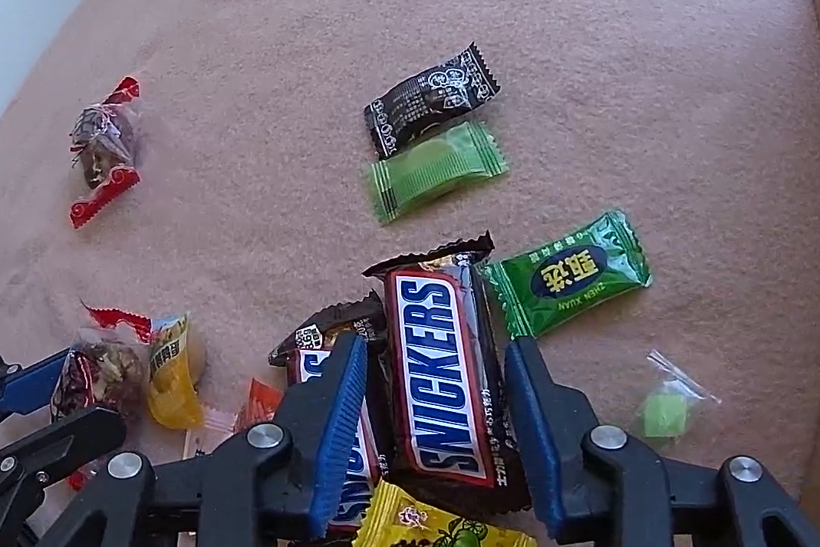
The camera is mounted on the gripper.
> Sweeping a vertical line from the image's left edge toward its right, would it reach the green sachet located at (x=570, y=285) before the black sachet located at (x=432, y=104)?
No
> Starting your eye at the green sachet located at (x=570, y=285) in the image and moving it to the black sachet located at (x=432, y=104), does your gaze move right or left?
Left
